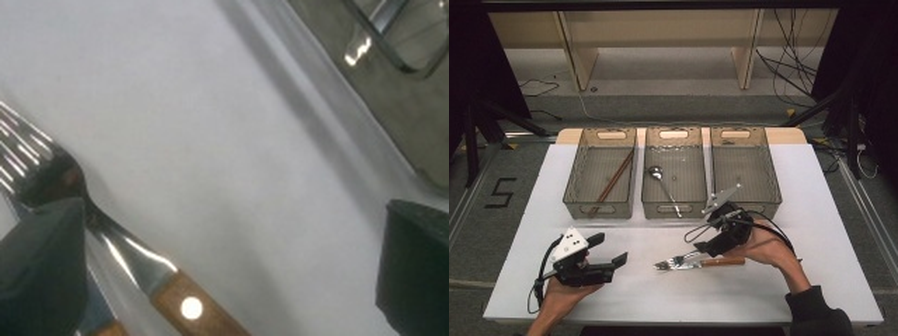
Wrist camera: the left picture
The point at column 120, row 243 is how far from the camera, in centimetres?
That's 14.5 centimetres.
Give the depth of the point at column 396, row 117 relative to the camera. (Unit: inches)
6.6 inches from the camera.
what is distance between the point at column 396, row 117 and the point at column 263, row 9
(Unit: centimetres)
Looks like 7.1 centimetres.
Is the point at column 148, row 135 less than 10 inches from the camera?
Yes.
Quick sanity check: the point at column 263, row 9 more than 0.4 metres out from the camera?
No.
